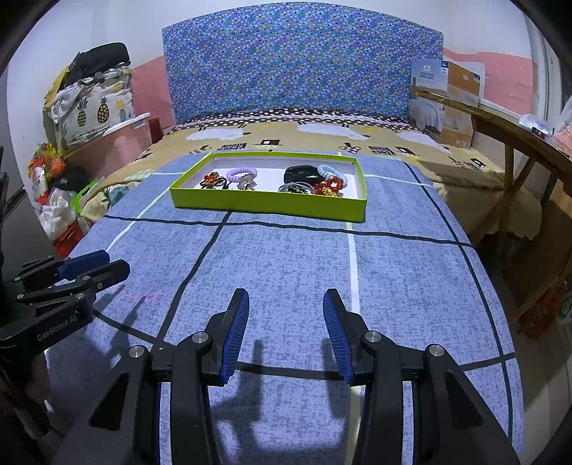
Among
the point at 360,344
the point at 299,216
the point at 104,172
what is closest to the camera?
the point at 360,344

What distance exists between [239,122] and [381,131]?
780 millimetres

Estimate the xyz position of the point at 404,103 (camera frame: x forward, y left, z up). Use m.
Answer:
(1.128, -0.819, 0.933)

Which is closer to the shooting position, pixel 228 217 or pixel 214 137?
pixel 228 217

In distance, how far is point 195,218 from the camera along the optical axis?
28.1 cm

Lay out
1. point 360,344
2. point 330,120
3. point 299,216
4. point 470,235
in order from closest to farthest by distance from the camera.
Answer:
1. point 360,344
2. point 299,216
3. point 470,235
4. point 330,120

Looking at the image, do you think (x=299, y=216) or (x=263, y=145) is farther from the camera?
(x=263, y=145)

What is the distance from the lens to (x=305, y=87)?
1150mm

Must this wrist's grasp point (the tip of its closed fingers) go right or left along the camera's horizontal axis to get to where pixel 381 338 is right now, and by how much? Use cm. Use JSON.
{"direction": "right", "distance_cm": 3.7}

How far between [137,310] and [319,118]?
1298 millimetres

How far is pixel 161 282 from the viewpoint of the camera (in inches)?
7.68

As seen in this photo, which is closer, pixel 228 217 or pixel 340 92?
pixel 228 217

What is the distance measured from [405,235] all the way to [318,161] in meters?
0.21

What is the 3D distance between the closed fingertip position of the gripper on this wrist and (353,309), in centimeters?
7.2

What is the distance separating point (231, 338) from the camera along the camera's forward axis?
0.08 metres

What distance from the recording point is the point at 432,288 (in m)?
0.18

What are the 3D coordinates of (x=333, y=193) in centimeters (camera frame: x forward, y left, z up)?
(28.7, -6.5, 6.3)

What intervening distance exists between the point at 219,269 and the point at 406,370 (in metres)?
0.18

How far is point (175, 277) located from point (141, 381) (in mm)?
164

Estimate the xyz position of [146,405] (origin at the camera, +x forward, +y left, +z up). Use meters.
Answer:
(0.044, 0.044, -0.052)

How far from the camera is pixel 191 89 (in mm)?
1150

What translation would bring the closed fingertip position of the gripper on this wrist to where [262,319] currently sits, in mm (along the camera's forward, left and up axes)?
(38, 19, -27)

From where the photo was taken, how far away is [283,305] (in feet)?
0.58

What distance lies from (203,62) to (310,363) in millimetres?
1637

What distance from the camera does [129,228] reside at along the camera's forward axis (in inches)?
10.57

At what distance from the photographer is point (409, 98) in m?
1.09

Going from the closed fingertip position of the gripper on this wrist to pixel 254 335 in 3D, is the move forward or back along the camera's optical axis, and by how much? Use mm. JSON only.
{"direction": "forward", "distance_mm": 28}
